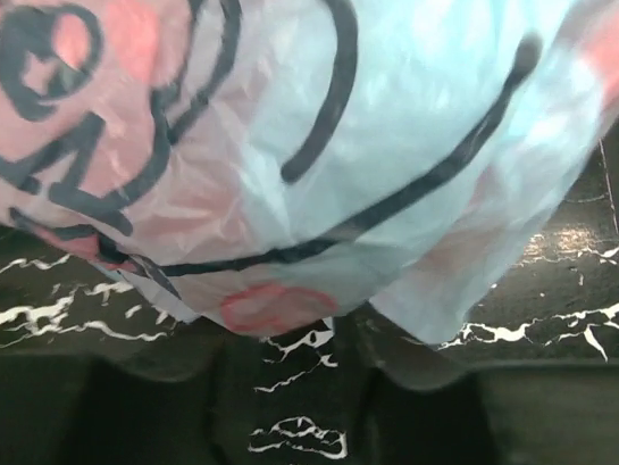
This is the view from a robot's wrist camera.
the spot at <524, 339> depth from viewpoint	0.276 m
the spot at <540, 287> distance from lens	0.282 m
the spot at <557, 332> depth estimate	0.275 m
